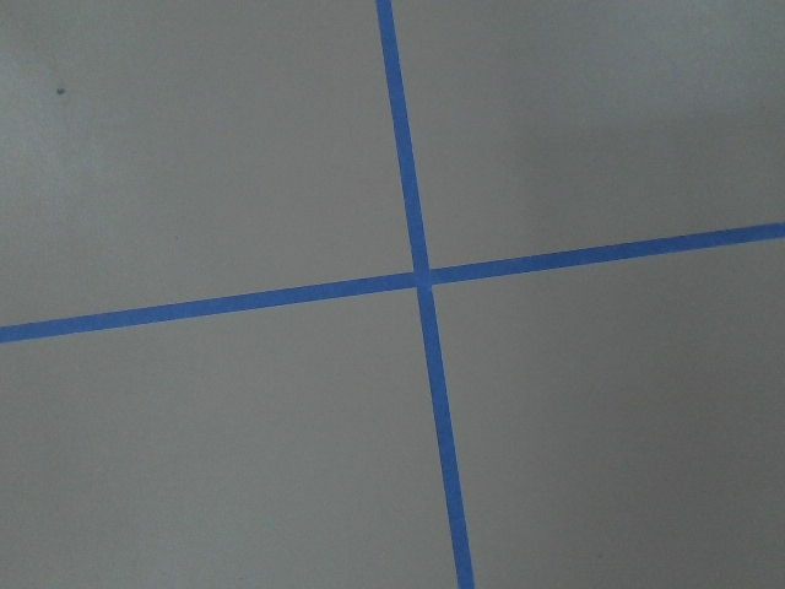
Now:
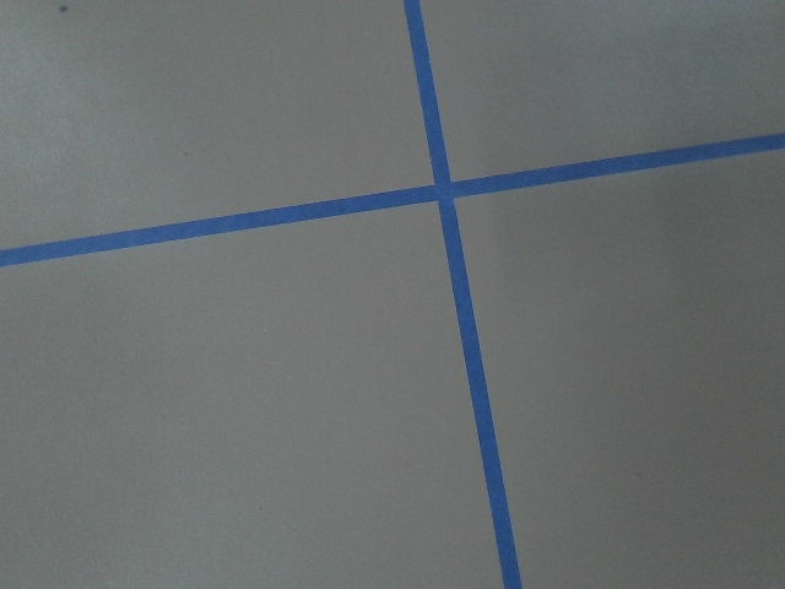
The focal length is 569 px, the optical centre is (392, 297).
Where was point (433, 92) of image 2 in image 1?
[415, 181]
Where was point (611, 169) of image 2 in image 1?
[584, 260]
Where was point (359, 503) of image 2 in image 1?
[334, 577]
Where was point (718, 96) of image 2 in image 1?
[691, 189]
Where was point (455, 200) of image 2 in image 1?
[433, 287]
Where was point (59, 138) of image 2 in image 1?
[55, 218]
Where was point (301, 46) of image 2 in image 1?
[288, 133]
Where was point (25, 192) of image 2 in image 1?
[22, 270]
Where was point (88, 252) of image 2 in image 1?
[82, 330]
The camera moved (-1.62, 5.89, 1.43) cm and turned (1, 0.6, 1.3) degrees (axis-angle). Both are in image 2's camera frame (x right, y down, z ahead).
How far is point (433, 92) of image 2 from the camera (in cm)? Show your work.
Same point in image 1: (415, 181)
Lens distortion: small
With the camera's turn undone = (415, 181) rotated by (-1, -0.6, -1.3) degrees = (406, 191)
Disparity in y = 191 − 92 = 99 px
Pixels from centre = 191 − 297 = -106 px
Depth = (focal length × move down − pixels from centre × move ahead) ÷ disparity = (569 × 5.89 − (-106) × 1.43) ÷ 99 = (3351.41 − (-151.58)) ÷ 99 = 3502.99 ÷ 99 = 35.4 cm
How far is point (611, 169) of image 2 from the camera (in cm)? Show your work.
Same point in image 1: (584, 260)
Lens distortion: small
With the camera's turn undone = (584, 260) rotated by (-1, -0.6, -1.3) degrees = (576, 266)
Disparity in y = 266 − 169 = 97 px
Pixels from centre = 266 − 297 = -31 px
Depth = (focal length × move down − pixels from centre × move ahead) ÷ disparity = (569 × 5.89 − (-31) × 1.43) ÷ 97 = (3351.41 − (-44.33)) ÷ 97 = 3395.74 ÷ 97 = 35.0 cm
